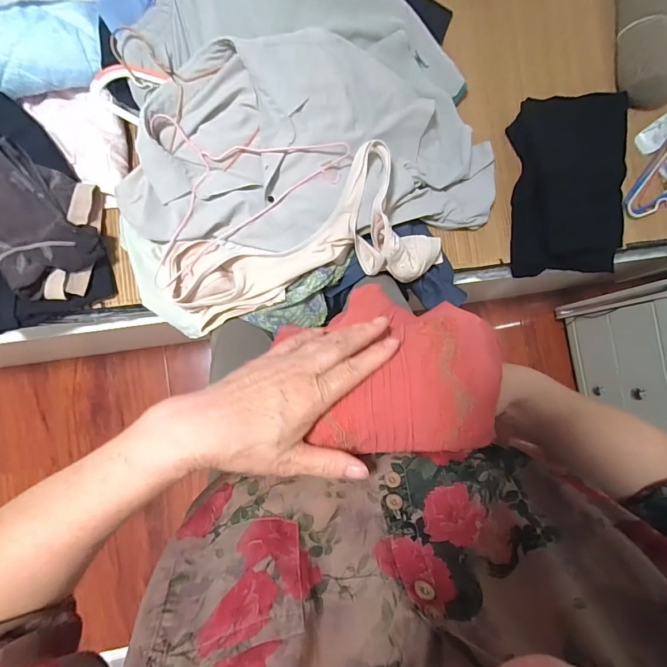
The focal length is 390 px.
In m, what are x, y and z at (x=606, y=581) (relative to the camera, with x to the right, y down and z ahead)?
(0.158, 0.143, 0.209)

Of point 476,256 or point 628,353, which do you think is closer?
point 476,256

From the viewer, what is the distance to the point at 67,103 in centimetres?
68.0

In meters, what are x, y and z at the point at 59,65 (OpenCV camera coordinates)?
(-0.425, -0.418, 0.649)

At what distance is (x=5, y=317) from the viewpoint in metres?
0.639

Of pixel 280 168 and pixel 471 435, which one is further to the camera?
pixel 280 168

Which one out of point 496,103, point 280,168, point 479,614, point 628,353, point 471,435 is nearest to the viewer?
point 479,614

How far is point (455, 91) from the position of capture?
2.465ft

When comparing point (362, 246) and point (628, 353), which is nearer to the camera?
point (362, 246)

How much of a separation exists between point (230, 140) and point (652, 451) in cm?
66.3

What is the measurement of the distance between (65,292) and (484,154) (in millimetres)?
785

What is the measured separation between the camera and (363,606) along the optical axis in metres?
0.215

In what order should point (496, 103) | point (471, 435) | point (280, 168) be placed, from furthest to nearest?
point (496, 103), point (280, 168), point (471, 435)

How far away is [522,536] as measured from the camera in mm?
237

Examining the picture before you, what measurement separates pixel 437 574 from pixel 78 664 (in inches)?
8.60

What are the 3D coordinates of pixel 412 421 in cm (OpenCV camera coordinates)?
(6.0, 6.6, 28.3)

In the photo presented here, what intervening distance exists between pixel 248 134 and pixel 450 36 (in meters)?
0.563

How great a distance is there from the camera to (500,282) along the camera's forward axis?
117.2cm

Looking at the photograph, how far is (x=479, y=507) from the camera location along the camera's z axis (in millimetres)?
272

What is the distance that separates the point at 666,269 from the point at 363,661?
1.204 m

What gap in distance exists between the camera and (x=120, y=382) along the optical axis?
1.068 m

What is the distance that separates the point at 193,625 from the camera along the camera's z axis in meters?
0.229

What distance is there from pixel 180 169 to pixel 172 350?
56.5cm
